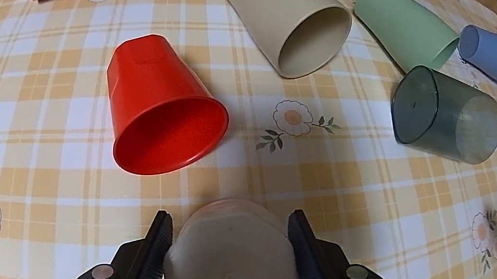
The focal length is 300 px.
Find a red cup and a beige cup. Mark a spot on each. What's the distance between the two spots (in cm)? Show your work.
Red cup: pixel (168, 119), depth ≈ 18.8 cm
Beige cup: pixel (293, 20), depth ≈ 17.6 cm
Gap across the image ≈ 10.3 cm
Depth gap = 18.8 − 17.6 = 1.2 cm
Distance = √(gap across the image² + depth gap²) = √(10.3² + 1.2²) = 10.4 cm
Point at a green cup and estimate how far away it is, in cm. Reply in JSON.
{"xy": [415, 37], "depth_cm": 21.8}
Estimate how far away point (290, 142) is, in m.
0.21
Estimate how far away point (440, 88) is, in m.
0.17
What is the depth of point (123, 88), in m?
0.14
